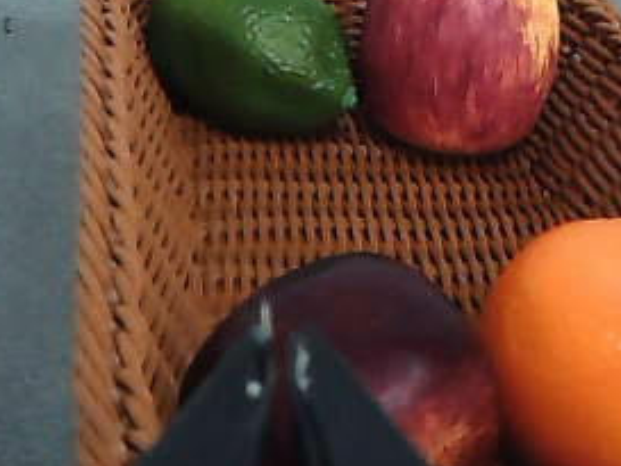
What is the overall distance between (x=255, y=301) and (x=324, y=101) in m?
0.142

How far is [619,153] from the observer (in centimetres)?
34.7

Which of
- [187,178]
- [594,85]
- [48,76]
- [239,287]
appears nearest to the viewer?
[239,287]

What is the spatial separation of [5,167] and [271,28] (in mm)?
106

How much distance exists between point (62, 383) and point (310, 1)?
0.515 feet

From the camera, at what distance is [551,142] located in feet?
1.242

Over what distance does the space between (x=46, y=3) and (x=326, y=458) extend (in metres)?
0.408

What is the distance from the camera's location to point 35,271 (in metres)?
0.320

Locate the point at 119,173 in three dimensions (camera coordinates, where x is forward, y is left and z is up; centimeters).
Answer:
(25.4, 4.7, 1.5)

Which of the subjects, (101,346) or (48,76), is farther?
(48,76)

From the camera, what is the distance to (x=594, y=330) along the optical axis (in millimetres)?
230

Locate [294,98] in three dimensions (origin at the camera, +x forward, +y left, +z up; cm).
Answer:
(34.9, 0.5, 4.6)

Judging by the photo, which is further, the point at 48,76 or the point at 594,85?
the point at 48,76

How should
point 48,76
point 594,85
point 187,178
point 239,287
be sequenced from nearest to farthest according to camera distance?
1. point 239,287
2. point 187,178
3. point 594,85
4. point 48,76

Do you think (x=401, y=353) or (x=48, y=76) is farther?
(x=48, y=76)

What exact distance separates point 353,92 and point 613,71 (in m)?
0.091

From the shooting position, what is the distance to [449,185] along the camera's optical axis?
1.204 feet

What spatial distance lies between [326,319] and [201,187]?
14.2 centimetres

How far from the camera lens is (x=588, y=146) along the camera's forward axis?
361 millimetres

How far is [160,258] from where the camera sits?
263 millimetres

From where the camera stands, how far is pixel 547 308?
0.239 metres

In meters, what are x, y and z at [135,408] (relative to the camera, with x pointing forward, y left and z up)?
(0.195, 0.032, -0.032)

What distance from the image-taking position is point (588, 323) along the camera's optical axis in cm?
23.1
